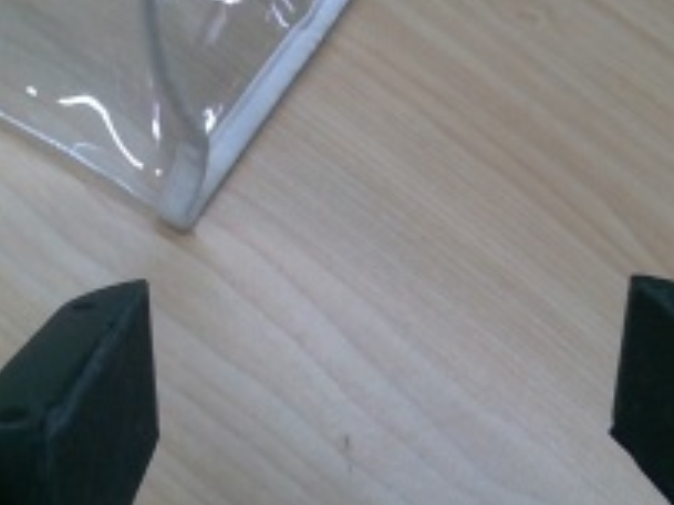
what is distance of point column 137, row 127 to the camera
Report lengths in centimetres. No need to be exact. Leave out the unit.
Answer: 23
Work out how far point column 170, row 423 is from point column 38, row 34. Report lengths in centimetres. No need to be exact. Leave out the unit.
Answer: 14
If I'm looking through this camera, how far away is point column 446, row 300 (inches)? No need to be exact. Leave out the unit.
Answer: 9
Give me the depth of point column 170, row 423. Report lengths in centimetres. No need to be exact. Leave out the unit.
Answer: 18
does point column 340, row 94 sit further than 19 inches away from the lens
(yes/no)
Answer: No.
